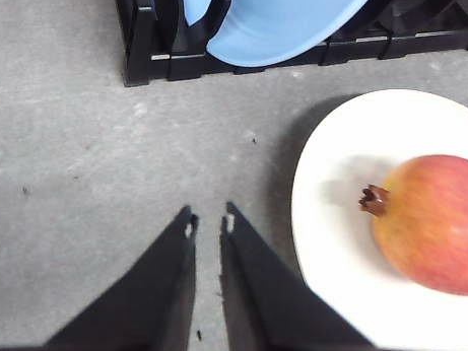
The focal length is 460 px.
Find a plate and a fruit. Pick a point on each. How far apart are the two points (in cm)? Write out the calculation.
Plate: at (382, 129), depth ~ 33.8 cm
Fruit: at (447, 213), depth ~ 24.1 cm
Gap in the image plane ~ 4.0 cm
Depth gap = 33.8 - 24.1 = 9.7 cm
Straight-line distance = sqrt(gap in the image plane**2 + depth gap**2) = sqrt(4.0**2 + 9.7**2) = 10.5 cm
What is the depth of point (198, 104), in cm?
32.1
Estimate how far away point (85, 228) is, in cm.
26.5
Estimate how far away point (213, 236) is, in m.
0.280
